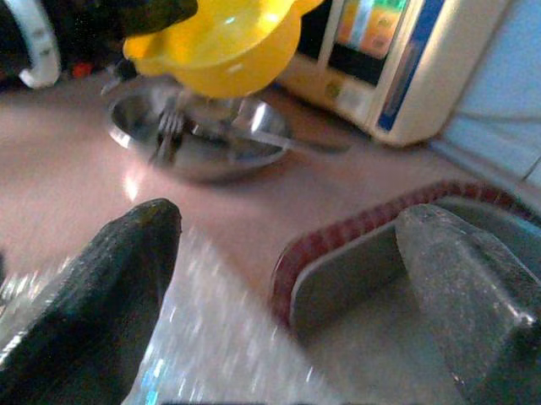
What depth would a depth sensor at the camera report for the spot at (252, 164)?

About 10.5 inches

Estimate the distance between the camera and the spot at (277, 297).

About 8.2 inches

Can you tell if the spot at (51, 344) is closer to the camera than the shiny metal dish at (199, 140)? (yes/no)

Yes

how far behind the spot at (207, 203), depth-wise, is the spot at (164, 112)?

About 2.3 inches

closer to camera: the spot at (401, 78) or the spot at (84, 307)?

The spot at (84, 307)

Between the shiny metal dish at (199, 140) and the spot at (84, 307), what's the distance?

About 10.2 inches

